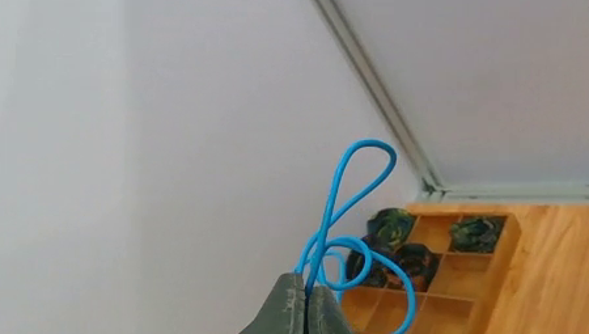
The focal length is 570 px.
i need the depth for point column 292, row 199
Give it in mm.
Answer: Roughly 917 millimetres.
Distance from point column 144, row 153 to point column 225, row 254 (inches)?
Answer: Roughly 7.5 inches.
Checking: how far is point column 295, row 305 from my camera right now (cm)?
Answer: Roughly 12.0 centimetres.
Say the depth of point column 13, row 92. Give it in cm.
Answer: Roughly 63.1 centimetres.
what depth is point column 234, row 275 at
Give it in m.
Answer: Roughly 0.833 metres.
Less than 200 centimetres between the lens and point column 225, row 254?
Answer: Yes.
